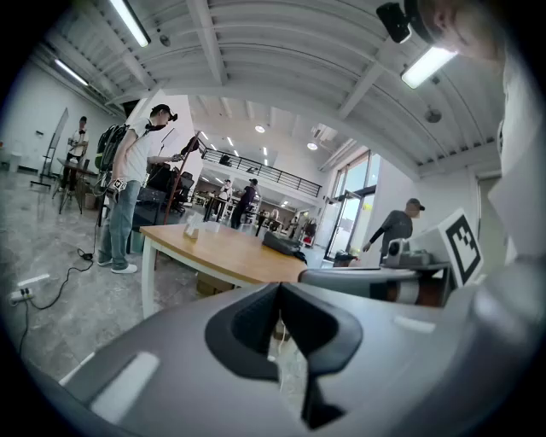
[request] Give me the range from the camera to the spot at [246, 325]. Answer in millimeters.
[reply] The depth is 65 millimeters.
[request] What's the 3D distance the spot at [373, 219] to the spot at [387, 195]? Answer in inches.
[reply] Close to 26.7 inches.
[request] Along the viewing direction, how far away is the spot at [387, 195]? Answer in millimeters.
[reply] Looks like 2390 millimeters.
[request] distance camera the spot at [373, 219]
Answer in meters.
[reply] 2.686 meters from the camera.
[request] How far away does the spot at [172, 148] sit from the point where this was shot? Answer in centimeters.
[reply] The depth is 261.3 centimeters.
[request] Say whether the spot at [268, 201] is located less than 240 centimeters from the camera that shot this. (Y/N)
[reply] N.
